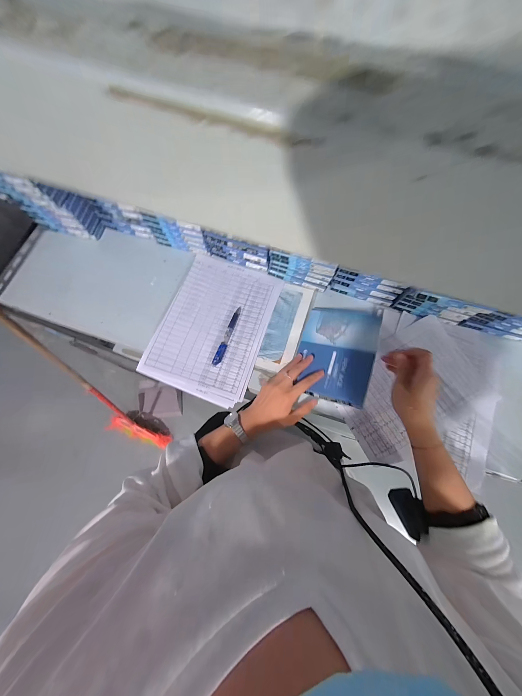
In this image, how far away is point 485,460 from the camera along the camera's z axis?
444mm

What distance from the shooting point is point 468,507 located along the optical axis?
1.067 ft

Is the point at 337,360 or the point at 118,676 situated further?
the point at 337,360

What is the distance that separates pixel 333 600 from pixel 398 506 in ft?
0.85

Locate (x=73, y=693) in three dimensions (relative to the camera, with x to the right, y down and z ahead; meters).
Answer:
(-0.107, 0.198, 0.138)

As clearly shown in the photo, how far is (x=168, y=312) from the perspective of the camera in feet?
1.74

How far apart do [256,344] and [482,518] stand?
1.402 ft

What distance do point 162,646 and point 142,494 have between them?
9.04 inches

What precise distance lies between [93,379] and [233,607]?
1515 millimetres

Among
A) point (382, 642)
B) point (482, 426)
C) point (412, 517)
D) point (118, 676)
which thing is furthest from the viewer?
point (482, 426)

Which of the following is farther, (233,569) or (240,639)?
(233,569)

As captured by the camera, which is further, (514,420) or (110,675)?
(514,420)

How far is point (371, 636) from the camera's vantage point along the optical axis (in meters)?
0.17

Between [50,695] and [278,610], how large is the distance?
13.8cm

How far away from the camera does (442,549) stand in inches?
12.98

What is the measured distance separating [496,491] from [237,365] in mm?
2152

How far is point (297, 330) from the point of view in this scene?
51.5 centimetres

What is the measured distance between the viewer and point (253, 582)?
188mm

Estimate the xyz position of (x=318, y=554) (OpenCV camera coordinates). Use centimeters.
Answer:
(5.2, 18.8, 21.9)

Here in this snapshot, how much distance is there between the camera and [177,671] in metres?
0.15

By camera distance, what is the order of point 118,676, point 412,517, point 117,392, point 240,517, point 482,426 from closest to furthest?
1. point 118,676
2. point 240,517
3. point 412,517
4. point 482,426
5. point 117,392

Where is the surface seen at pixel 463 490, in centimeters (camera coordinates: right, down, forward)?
(27.9, 19.7, 33.3)

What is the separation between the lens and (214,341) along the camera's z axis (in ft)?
1.68
